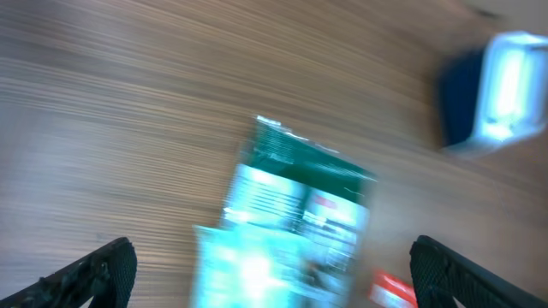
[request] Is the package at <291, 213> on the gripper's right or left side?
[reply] right
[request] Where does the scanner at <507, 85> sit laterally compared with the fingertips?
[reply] 250 millimeters to the right
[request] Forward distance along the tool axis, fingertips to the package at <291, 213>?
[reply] 132 millimeters
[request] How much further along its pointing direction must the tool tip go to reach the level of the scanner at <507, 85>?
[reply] 228 millimeters
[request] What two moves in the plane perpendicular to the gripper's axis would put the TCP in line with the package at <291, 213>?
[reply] 15 millimeters to the right, 86 millimeters down
